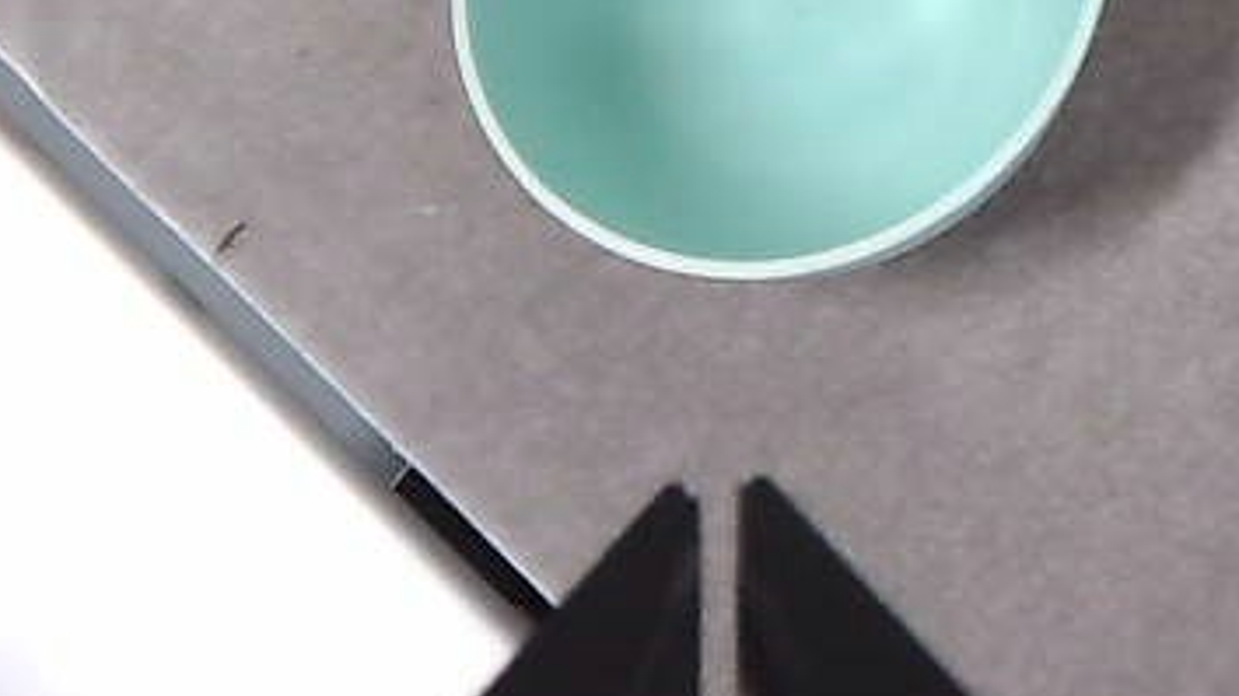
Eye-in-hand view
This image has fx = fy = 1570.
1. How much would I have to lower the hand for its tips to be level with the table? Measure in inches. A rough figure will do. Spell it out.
Seven inches.
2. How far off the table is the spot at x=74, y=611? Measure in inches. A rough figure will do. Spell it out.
Zero inches.
